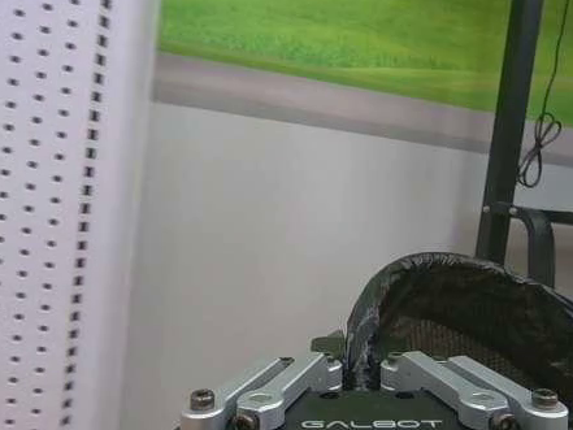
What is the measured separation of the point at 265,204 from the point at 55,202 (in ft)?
1.90

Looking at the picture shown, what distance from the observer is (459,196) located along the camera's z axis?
1.03m

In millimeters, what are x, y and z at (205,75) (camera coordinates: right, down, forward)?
(-139, -243, 919)

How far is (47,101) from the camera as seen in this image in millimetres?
386

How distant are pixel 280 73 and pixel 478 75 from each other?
413mm

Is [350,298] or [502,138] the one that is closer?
[502,138]

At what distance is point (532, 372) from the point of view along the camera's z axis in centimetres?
29.9

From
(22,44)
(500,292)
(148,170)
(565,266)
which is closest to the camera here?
(500,292)

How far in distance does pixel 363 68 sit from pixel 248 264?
43.0 centimetres

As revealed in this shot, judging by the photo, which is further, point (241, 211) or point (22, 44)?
point (241, 211)

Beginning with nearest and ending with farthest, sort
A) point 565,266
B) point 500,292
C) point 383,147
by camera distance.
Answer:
point 500,292 → point 383,147 → point 565,266

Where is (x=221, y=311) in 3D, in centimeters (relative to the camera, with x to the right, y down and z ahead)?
(-11.8, 17.8, 95.3)

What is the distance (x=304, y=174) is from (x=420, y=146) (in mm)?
244

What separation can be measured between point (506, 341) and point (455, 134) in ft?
2.58

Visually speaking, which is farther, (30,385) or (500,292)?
(30,385)

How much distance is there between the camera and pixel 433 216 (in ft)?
3.36

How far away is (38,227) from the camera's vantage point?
38.9 centimetres

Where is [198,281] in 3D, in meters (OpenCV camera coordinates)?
(-0.158, 0.121, 0.941)

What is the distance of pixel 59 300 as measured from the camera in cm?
39.4

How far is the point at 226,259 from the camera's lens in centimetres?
94.8

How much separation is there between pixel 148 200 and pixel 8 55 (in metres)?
0.54

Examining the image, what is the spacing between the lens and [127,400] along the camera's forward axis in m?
0.93

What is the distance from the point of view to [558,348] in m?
0.29
